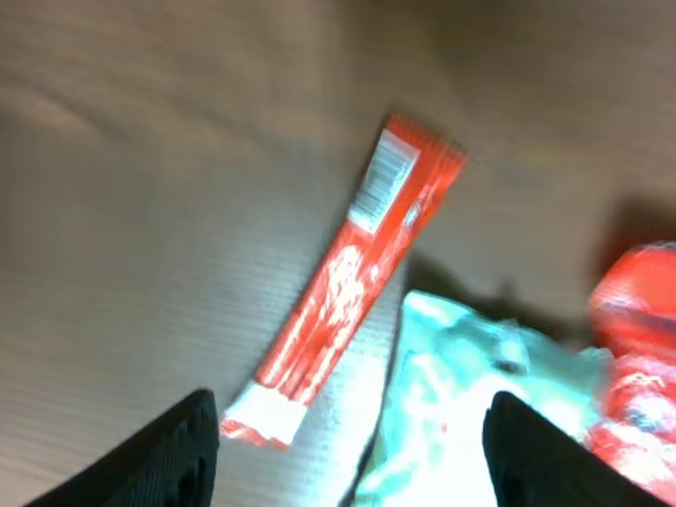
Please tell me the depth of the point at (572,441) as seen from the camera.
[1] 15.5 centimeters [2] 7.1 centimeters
2
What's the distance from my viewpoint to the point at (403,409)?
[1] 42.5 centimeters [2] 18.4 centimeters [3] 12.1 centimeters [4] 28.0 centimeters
2
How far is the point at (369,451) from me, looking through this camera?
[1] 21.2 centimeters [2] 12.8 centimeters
1
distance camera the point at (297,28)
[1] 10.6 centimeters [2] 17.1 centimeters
2
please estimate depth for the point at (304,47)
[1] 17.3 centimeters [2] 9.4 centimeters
1
